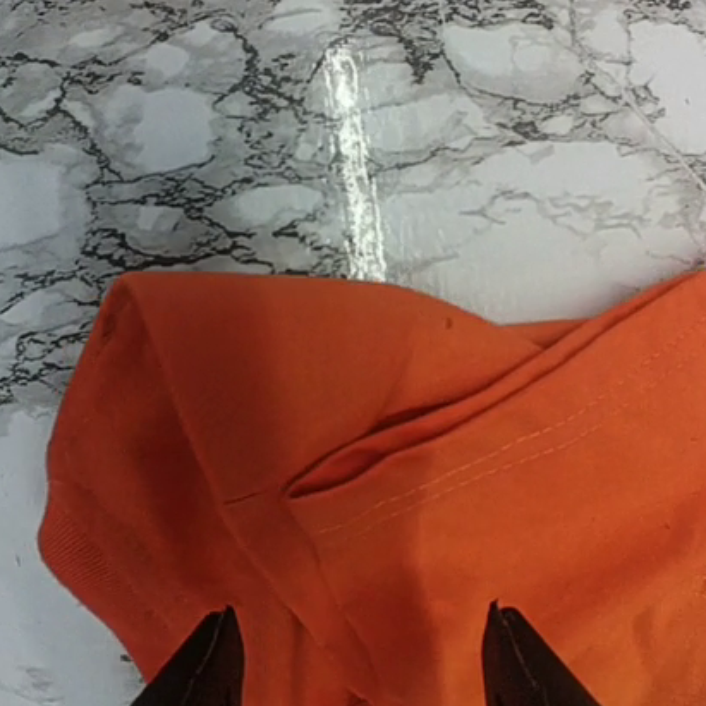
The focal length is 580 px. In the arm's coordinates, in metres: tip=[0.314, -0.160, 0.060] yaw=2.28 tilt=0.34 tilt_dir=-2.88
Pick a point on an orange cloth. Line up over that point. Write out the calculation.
Orange cloth: at (344, 462)
Going straight down, the gripper lands at: (338, 543)
Gap right in the image ≈ 0.003 m
Gap up in the image ≈ 0.019 m
Image right, in the arm's axes = (cos(yaw), sin(yaw)) = (cos(2.28), sin(2.28)) = (-0.651, 0.759)
Image up, in the arm's axes = (-sin(yaw), cos(yaw)) = (-0.759, -0.651)
Move = gap right × image right + gap up × image up = 0.003 × (-0.651, 0.759) + 0.019 × (-0.759, -0.651) = (-0.016, -0.010) m
New position = tip + move = (0.314, -0.160) + (-0.016, -0.010) = (0.298, -0.170) m
Length of the move = √((-0.016)² + (-0.010)²) = 0.019 m
Lined up before moving (within 0.02 m)? 0.019 < 0.02, so yes
